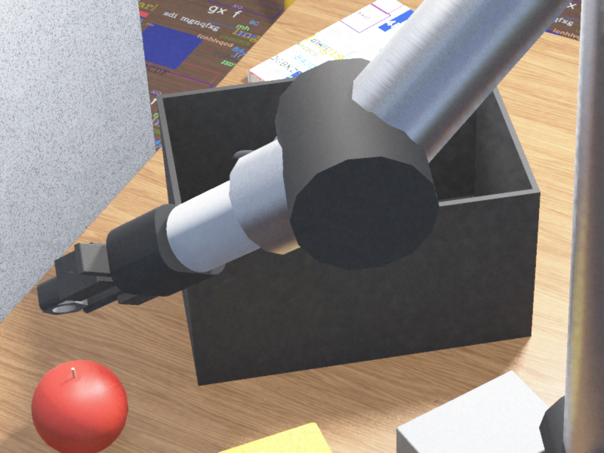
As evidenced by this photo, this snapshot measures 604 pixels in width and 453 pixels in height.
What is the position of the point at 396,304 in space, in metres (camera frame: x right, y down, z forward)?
(0.082, 0.067, 1.569)

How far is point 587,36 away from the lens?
107.1 cm

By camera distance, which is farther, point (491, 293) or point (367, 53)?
point (367, 53)

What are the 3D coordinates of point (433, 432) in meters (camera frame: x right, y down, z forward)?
(0.107, 0.168, 1.482)

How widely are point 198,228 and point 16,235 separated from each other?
1141mm

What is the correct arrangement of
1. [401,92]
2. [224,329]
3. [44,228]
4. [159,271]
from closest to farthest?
[401,92] < [159,271] < [224,329] < [44,228]

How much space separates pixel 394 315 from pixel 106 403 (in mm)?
263

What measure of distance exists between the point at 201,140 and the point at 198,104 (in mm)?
41

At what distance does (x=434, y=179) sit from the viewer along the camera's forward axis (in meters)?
1.74

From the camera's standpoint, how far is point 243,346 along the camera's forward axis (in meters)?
1.57

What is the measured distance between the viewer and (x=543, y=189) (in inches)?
69.76

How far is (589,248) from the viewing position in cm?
117.1

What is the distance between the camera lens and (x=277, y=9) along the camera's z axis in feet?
10.36

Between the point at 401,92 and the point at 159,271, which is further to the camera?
the point at 159,271

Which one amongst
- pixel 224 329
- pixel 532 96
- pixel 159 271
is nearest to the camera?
pixel 159 271

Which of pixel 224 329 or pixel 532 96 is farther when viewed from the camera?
pixel 532 96

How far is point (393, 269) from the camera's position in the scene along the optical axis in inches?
60.66

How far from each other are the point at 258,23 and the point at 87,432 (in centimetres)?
171.9

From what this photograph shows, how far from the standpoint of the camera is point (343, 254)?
3.253 feet

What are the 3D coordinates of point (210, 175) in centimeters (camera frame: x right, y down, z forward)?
(-8.5, -4.7, 169.3)

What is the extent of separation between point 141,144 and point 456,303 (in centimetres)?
88.8

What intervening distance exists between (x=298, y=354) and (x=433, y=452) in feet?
0.59

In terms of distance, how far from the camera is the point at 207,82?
300.9 centimetres
